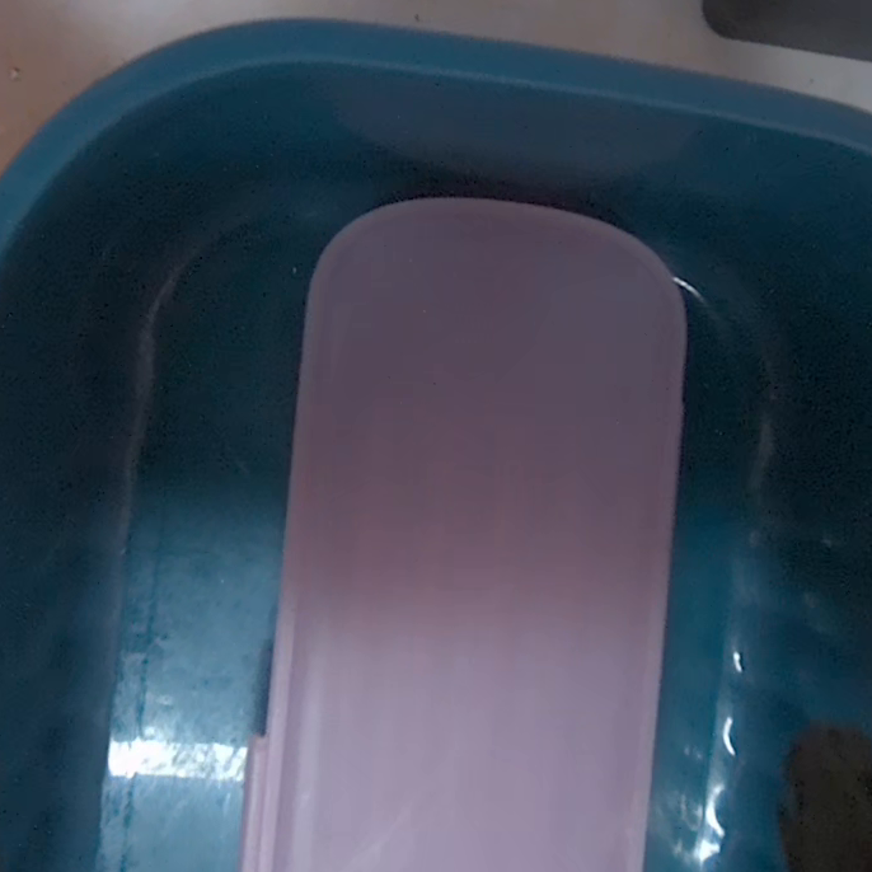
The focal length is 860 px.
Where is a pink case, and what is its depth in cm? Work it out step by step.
Position in the image: (453, 759)
Edges: (274, 640), (658, 675)
Span in pixels = sqrt((658 - 274)^2 + (675 - 640)^2) = 386 px
Actual span: about 7.6 cm
Depth = focal length * actual span / span in pixels = 860 * 7.6 / 386 = 16.9 cm
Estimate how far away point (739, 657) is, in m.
0.19
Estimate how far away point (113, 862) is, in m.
0.17
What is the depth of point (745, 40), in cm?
19.4
